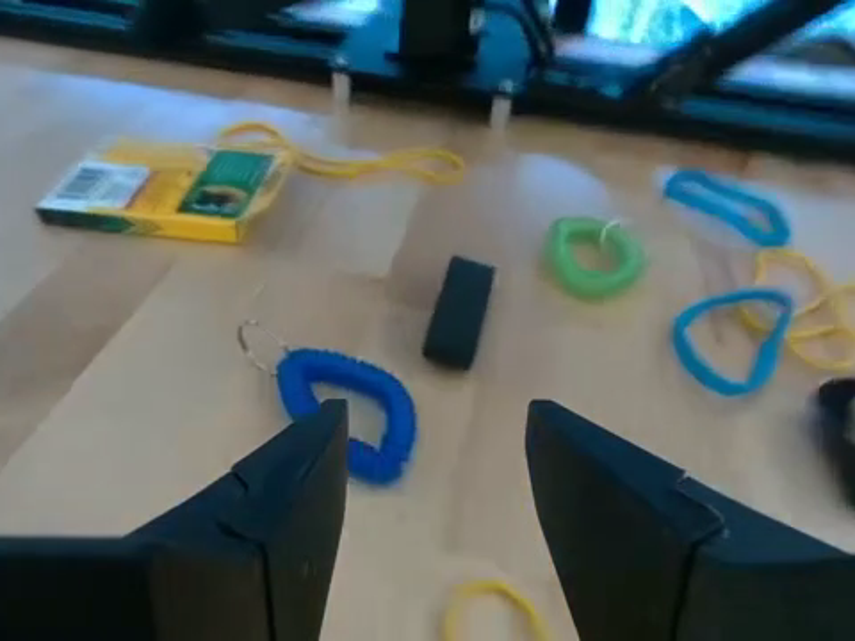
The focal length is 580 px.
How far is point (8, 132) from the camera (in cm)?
33.8
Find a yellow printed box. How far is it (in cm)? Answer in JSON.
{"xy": [168, 191], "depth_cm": 28.5}
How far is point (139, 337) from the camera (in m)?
0.226
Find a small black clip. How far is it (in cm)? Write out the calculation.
Pixel: (462, 310)
Edge pixels: (435, 306), (483, 320)
Span in pixels = sqrt((483 - 435)^2 + (320 - 306)^2) = 50 px
Physical span ≈ 2.0 cm
Distance = focal length * physical span / span in pixels = 580 * 2.0 / 50 = 23.2 cm
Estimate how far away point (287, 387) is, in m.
0.204
